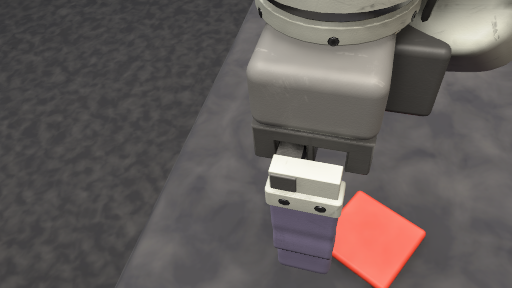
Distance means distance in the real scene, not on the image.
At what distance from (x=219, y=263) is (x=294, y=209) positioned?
0.697 ft

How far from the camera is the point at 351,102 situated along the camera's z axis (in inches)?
5.62

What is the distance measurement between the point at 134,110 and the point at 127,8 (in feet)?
2.332

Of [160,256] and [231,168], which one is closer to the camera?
[160,256]

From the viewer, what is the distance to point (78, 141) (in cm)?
152.9

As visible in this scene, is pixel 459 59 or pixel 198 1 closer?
pixel 459 59

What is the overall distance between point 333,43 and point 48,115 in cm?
169.5

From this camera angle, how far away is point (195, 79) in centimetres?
169.2

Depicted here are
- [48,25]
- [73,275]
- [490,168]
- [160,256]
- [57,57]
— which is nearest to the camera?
[160,256]

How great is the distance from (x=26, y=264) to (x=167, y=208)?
105.6cm

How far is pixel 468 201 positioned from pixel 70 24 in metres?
2.035

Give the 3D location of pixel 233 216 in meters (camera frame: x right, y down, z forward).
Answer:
(-0.021, 0.068, 0.398)

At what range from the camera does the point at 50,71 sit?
1794 mm

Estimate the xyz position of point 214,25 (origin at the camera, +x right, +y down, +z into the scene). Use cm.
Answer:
(-18.7, -53.4, 191.2)

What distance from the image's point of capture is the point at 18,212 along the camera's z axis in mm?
1356

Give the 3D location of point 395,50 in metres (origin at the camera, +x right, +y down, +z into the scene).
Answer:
(0.053, -0.035, 0.161)

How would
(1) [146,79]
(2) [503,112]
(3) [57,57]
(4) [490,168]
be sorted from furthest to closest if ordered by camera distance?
(3) [57,57], (1) [146,79], (2) [503,112], (4) [490,168]

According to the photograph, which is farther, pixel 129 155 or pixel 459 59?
pixel 129 155

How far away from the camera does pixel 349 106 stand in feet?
0.474

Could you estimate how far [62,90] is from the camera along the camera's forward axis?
1.711m

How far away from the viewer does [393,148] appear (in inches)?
17.07

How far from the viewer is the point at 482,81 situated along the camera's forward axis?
1.587 ft

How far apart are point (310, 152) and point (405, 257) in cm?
22.7
